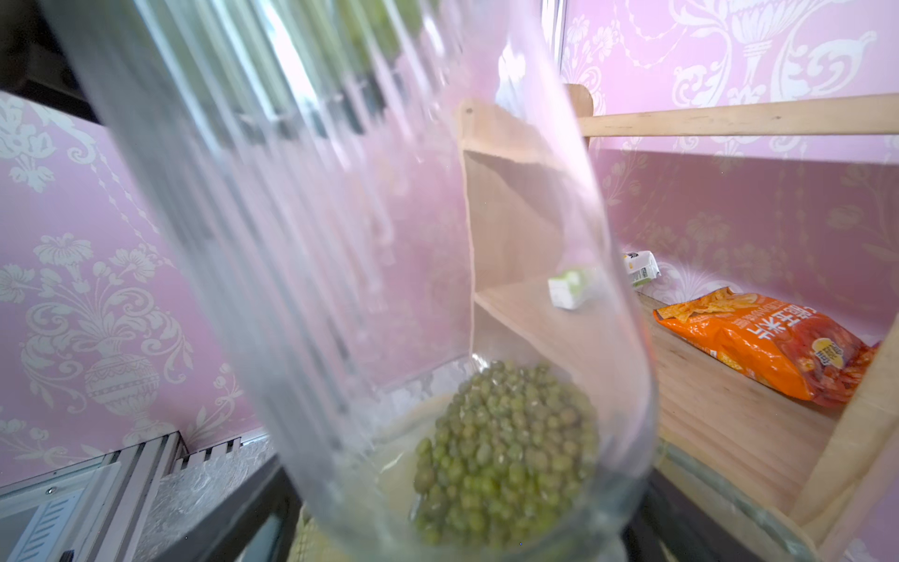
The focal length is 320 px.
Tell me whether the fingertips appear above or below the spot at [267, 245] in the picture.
below
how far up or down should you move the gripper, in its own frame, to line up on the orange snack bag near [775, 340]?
8.5 centimeters down
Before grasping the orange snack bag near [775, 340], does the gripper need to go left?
no
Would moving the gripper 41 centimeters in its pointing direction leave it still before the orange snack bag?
no
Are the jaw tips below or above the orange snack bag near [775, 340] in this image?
below
